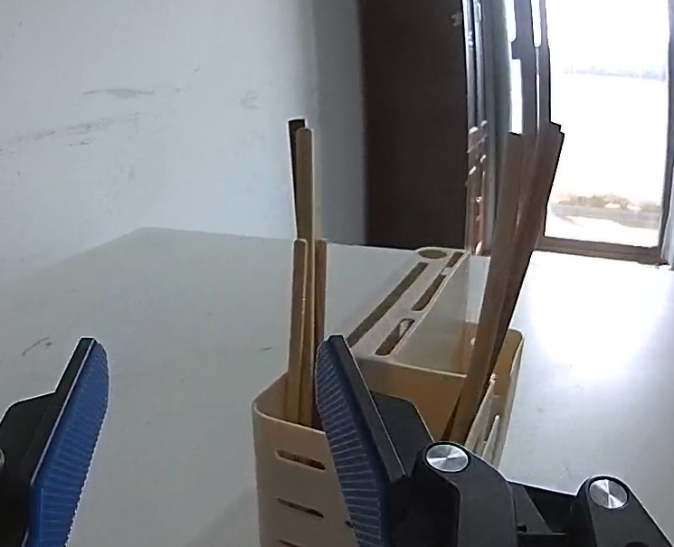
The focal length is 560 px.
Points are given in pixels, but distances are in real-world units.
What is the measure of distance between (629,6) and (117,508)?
10.456 feet

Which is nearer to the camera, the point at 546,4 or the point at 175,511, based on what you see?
the point at 175,511

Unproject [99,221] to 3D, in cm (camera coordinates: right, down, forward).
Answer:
(-45.2, -9.8, 99.5)

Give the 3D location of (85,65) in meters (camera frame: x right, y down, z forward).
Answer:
(-0.451, -0.382, 0.895)

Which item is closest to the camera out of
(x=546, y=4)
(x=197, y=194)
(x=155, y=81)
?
(x=155, y=81)

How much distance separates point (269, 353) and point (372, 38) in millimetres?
1805

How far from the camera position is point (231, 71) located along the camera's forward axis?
4.362ft

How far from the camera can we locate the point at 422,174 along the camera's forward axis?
2.216m

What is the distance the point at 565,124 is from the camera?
9.484ft

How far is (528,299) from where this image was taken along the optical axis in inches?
27.95

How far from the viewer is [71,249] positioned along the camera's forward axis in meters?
0.937

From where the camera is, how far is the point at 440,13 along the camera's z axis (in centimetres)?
194.3

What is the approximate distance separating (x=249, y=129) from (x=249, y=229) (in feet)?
0.894

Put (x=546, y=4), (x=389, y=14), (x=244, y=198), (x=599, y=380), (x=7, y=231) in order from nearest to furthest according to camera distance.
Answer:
1. (x=599, y=380)
2. (x=7, y=231)
3. (x=244, y=198)
4. (x=389, y=14)
5. (x=546, y=4)

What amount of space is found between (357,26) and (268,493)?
2.153 metres

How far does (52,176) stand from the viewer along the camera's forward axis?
34.37 inches

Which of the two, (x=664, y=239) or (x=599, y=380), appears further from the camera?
(x=664, y=239)

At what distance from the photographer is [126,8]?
95.9 cm

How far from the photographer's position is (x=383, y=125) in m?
2.196

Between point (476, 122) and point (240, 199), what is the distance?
4.108 feet

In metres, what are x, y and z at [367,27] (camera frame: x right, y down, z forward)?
(0.152, -0.965, 2.071)

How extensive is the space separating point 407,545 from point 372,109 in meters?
2.232

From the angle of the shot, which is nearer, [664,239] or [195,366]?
[195,366]
